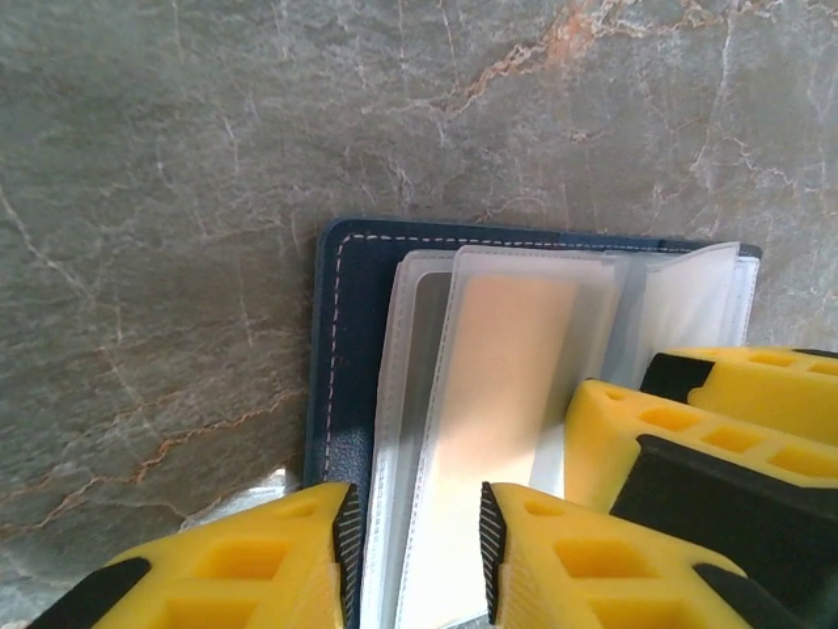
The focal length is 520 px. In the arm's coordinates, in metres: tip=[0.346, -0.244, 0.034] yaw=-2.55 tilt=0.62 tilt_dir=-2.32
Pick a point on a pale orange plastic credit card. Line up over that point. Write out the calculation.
Pale orange plastic credit card: pixel (517, 368)
Where the gripper would land: (379, 469)
Error right in the picture ~ 0.036 m
Error up in the picture ~ 0.014 m
Picture right, in the arm's axes = (cos(yaw), sin(yaw)) = (cos(-2.55), sin(-2.55)) = (-0.830, -0.558)
Picture up, in the arm's axes = (-sin(yaw), cos(yaw)) = (0.558, -0.830)
Move = error right * picture right + error up * picture up = 0.036 * (-0.830, -0.558) + 0.014 * (0.558, -0.830) = (-0.022, -0.032) m
Target = tip + move = (0.346, -0.244) + (-0.022, -0.032) = (0.324, -0.276) m
Length of the move = sqrt((-0.022)**2 + (-0.032)**2) = 0.039 m
Lined up before moving (within 0.02 m)? 0.039 >= 0.02, so no
